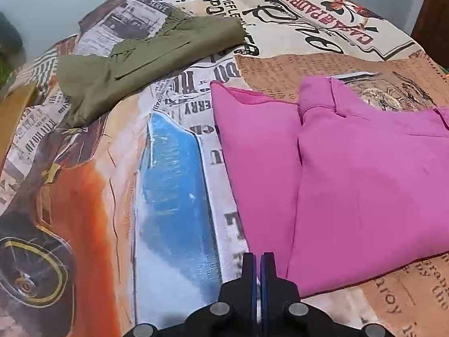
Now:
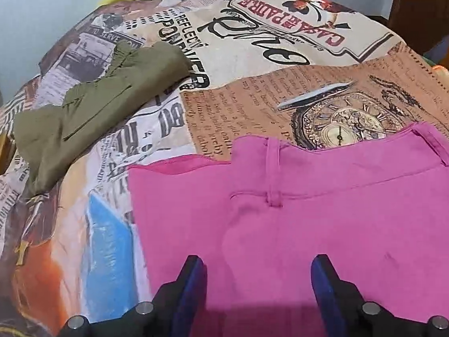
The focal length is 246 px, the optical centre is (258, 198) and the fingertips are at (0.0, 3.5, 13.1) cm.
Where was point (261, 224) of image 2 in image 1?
[332, 125]
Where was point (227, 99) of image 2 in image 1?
[274, 67]
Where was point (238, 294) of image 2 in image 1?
[315, 173]
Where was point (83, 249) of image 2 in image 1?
[142, 152]
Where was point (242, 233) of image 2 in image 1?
[317, 130]
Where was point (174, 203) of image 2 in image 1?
[247, 115]
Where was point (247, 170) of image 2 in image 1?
[319, 94]
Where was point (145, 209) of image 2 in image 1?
[221, 116]
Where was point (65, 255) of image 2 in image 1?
[113, 165]
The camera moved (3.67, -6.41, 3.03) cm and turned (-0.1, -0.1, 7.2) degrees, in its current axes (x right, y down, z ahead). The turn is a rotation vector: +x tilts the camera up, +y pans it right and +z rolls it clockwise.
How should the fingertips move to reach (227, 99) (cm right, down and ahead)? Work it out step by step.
In image 1: (274, 67)
Lens distortion: too large to triangulate
Depth ≈ 27.1 cm
Right of the camera ≈ -3.6 cm
Down from the camera ≈ -11.6 cm
From the fingertips = (right, down, depth) - fingertips = (-3.6, -11.6, 27.1) - (0.0, 3.5, 13.1) = (-3.6, -15.1, 14.0) cm
If I closed now, would that point be between the fingertips? no
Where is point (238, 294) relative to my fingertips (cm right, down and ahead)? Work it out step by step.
In image 1: (315, 173)
Lens distortion: small
Without the rotation = (315, 173) rotated by (0.1, 0.1, -7.2) degrees = (312, 166)
Shift in y = 166 - 294 = -128 px
Pixels from centre = 166 - 198 = -32 px
Depth = (focal length · move down - pixels from centre · move ahead) / shift = (246 · (-6.41) - (-32) · 3.03) / (-128) = (-1576.86 - (-96.96)) / (-128) = -1479.9 / (-128) = 11.6 cm
Right of the camera ≈ -1.0 cm
Down from the camera ≈ 4.8 cm
From the fingertips = (right, down, depth) - fingertips = (-1.0, 4.8, 11.6) - (0.0, 3.5, 13.1) = (-1.0, 1.3, -1.5) cm
If I closed now, would that point be between the fingertips? yes
